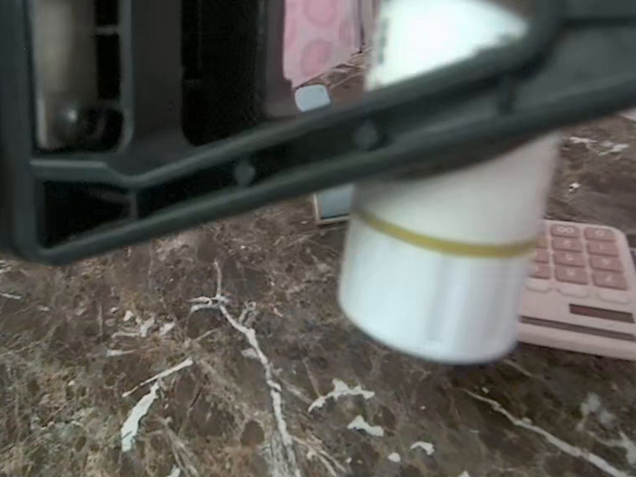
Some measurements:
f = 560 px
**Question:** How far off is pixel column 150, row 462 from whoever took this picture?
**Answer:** The image puts pixel column 150, row 462 at a depth of 37cm.

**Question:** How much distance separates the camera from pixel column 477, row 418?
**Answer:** From the lens, pixel column 477, row 418 is about 39cm away.

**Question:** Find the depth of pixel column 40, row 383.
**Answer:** Seen from the camera, pixel column 40, row 383 lies at a depth of 42cm.

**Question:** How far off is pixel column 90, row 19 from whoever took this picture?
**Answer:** Pixel column 90, row 19 appears at a camera distance of 7cm.

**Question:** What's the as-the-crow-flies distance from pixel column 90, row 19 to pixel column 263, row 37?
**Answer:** The distance of pixel column 90, row 19 from pixel column 263, row 37 is about 4cm.

